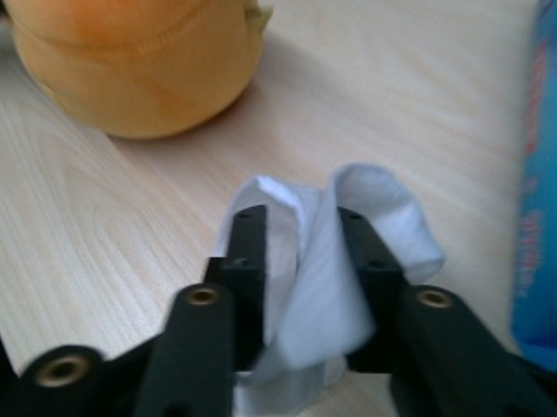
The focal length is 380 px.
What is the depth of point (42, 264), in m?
0.191
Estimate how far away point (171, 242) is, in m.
0.182
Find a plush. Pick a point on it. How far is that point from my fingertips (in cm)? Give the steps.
Where the fingertips would meet: at (289, 230), depth ≈ 11.2 cm
Plush: at (143, 65), depth ≈ 15.3 cm
Ahead = object depth - fingertip depth = 15.3 - 11.2 = 4.1 cm
Right of the fingertips ≈ -5.6 cm
Down from the fingertips ≈ -6.5 cm
Distance = sqrt(ahead^2 + right^2 + down^2) = sqrt(4.1^2 + (-5.6)^2 + (-6.5)^2) = 9.5 cm
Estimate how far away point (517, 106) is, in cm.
17.8
